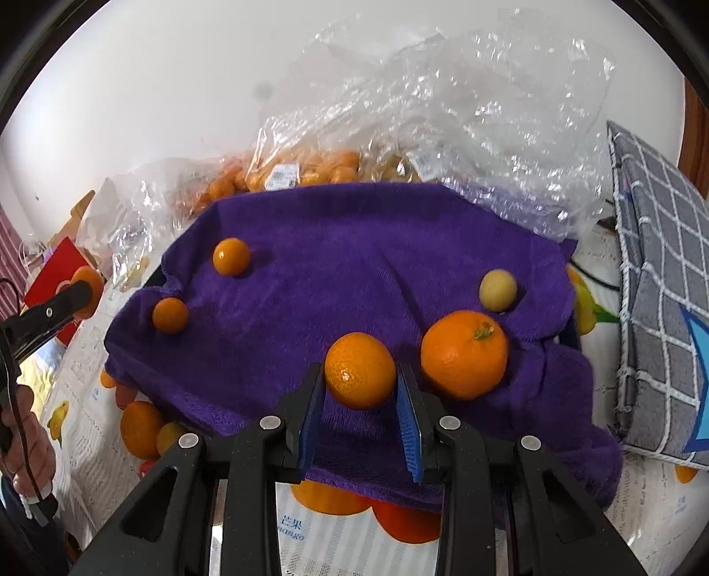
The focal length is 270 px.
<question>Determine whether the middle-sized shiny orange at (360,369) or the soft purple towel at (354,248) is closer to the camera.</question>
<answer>the middle-sized shiny orange</answer>
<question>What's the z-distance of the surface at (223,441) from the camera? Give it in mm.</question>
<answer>72 mm</answer>
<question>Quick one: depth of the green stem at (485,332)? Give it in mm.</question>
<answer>109 mm</answer>
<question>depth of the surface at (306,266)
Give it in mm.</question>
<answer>213 mm</answer>
